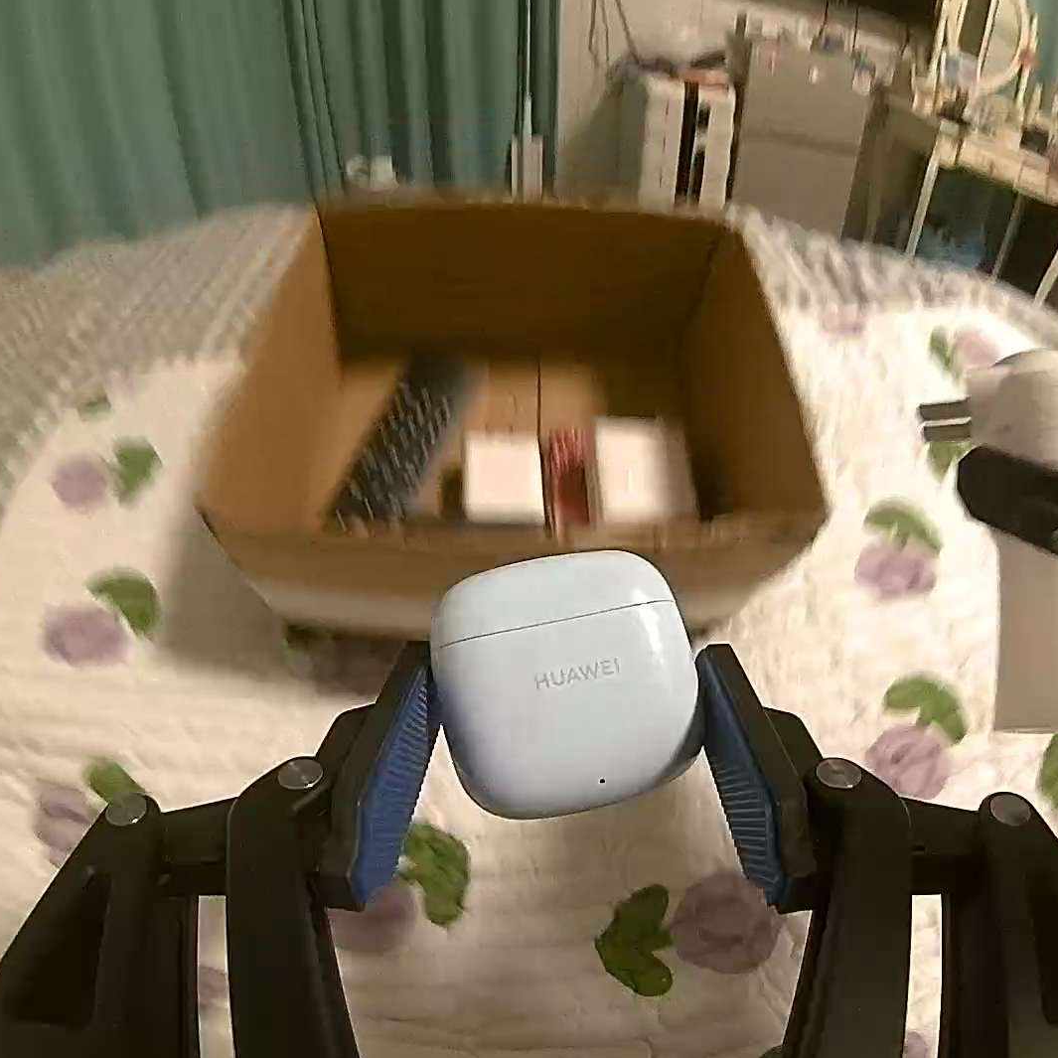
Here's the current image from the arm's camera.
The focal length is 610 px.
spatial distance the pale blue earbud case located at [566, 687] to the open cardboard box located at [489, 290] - 11 inches
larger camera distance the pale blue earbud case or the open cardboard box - the open cardboard box
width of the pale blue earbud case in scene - 2 inches
